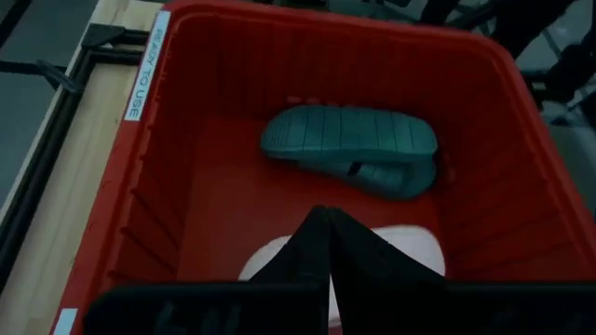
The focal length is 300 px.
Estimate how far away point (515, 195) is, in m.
0.32
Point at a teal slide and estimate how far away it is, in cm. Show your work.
Pixel: (349, 150)
Edge pixels: (277, 114), (436, 169)
Size in the image = sqrt((436 - 277)^2 + (169 - 114)^2) = 168 px
Real size: about 25.1 cm
Distance from the camera = focal length * real size / size in the image = 300 * 25.1 / 168 = 44.8 cm
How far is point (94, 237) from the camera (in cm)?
21.7
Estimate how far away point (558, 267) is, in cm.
27.5
